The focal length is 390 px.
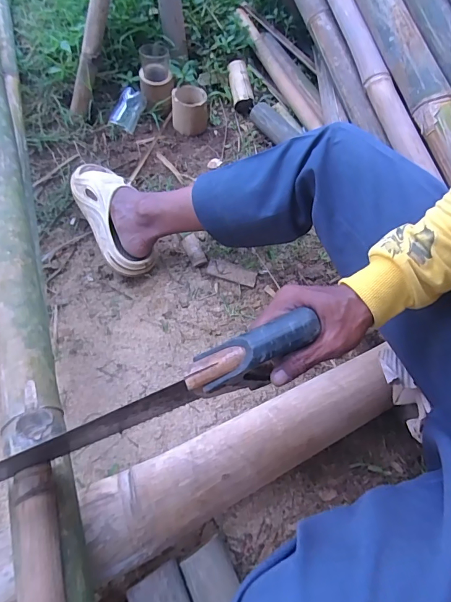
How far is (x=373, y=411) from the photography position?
23.33 inches

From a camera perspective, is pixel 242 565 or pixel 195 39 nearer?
pixel 242 565

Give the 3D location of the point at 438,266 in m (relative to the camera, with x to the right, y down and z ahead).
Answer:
(0.207, -0.035, 0.356)

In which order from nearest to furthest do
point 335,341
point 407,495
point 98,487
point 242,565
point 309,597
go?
point 309,597, point 407,495, point 335,341, point 98,487, point 242,565

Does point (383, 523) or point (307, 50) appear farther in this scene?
point (307, 50)

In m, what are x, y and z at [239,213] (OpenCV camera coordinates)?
(0.024, -0.141, 0.596)

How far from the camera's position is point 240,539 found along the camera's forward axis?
22.58 inches

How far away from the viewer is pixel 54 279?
753mm

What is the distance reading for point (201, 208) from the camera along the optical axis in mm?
636

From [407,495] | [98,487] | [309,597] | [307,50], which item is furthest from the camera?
[307,50]

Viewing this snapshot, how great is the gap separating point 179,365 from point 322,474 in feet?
0.883

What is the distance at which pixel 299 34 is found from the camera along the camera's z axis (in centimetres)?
95.4

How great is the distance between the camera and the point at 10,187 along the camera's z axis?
1.919ft

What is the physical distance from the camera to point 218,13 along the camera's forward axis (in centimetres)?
95.6

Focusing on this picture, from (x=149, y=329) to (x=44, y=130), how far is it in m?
0.561

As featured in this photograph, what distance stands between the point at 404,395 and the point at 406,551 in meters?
0.398

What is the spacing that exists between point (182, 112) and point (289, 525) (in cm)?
84.0

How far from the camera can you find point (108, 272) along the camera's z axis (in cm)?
75.8

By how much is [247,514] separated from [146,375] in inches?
9.49

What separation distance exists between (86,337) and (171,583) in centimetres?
36.1

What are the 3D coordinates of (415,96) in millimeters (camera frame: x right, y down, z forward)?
(360, -389, 645)

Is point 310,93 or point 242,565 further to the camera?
point 310,93

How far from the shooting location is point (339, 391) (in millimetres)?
570
